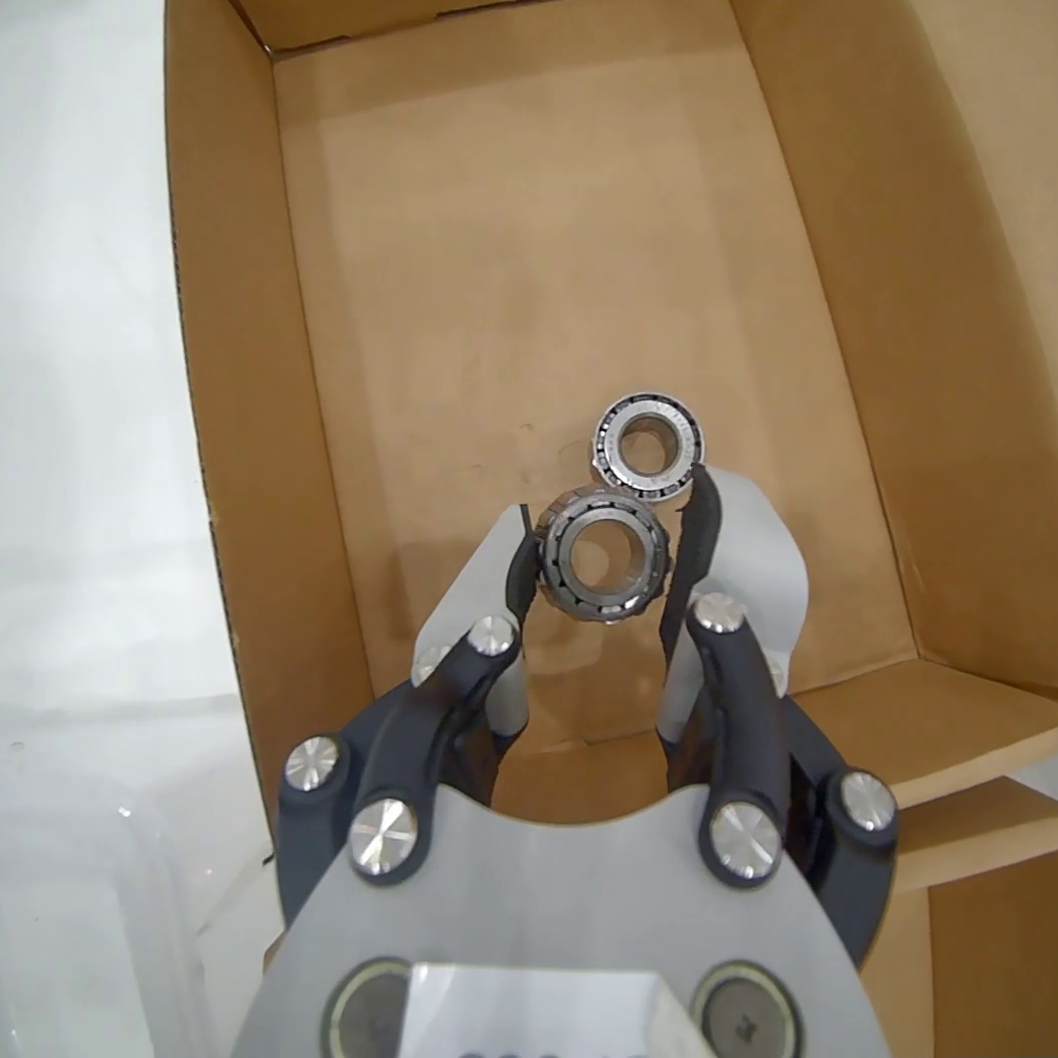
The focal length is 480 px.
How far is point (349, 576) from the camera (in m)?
0.17
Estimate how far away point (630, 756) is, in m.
0.15
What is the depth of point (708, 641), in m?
0.08
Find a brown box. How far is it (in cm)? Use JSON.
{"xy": [930, 255], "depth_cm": 13.6}
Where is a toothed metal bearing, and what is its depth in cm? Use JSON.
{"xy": [586, 506], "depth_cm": 12.0}
